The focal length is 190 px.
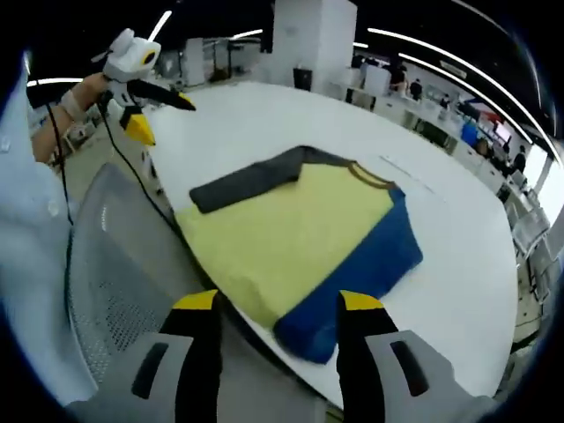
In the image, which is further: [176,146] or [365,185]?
[176,146]

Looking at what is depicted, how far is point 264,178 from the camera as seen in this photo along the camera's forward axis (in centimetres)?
39.2

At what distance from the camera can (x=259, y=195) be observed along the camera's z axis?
35.9 centimetres

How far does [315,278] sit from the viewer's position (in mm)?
245

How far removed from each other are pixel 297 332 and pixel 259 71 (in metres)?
3.60

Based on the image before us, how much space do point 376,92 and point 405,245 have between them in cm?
247.9

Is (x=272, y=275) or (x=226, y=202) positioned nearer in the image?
(x=272, y=275)

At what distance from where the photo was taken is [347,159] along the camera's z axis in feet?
1.56

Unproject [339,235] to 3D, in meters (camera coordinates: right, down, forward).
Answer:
(0.102, 0.040, 0.298)

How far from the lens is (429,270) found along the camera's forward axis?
24.4 cm

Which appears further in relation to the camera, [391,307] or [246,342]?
[391,307]

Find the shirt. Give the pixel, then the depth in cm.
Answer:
(304, 233), 29.9 cm

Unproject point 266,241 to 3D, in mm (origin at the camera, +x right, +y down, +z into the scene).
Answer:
(-18, 47, 286)

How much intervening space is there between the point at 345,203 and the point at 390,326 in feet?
1.03

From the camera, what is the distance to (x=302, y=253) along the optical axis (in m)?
0.27

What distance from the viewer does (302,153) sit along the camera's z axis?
468 millimetres

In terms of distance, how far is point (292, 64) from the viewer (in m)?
2.35

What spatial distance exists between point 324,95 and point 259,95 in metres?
2.06
